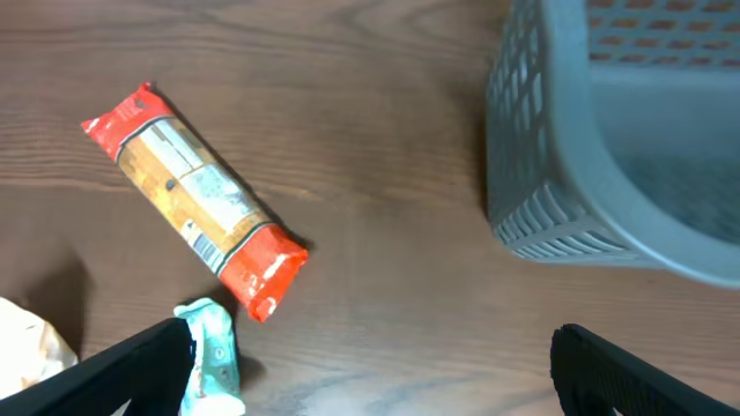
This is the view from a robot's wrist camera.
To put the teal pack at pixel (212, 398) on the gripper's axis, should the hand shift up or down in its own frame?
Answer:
down
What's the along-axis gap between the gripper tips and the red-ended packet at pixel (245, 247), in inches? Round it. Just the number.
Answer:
10
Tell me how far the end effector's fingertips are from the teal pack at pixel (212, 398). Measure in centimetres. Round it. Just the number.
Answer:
30
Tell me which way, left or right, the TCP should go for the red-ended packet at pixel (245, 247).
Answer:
left
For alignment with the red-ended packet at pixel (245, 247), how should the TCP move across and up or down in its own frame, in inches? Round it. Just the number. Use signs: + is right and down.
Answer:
(-5, 5)
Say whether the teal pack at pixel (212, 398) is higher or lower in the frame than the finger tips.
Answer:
lower
